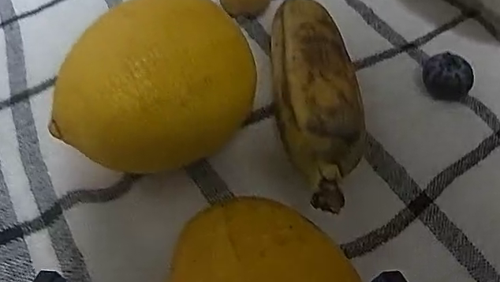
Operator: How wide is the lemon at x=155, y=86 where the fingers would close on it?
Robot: It's about 5.2 cm across.
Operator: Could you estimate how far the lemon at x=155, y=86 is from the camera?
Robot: Looks like 12.5 cm.
